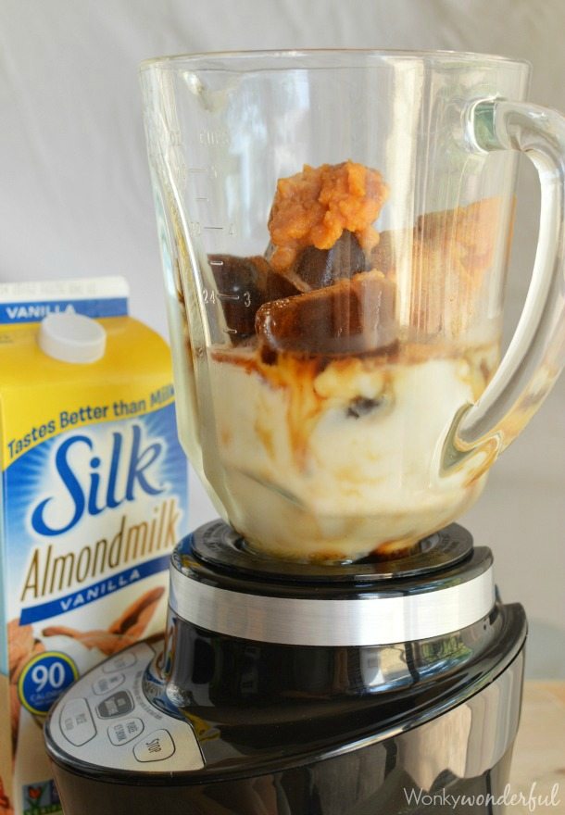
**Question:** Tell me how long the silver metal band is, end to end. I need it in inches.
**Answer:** 5.0

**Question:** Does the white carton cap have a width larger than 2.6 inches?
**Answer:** nope

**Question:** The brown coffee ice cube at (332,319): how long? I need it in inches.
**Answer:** 2.1

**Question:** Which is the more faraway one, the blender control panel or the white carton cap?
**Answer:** white carton cap

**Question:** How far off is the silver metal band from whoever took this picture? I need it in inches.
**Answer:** 24.7

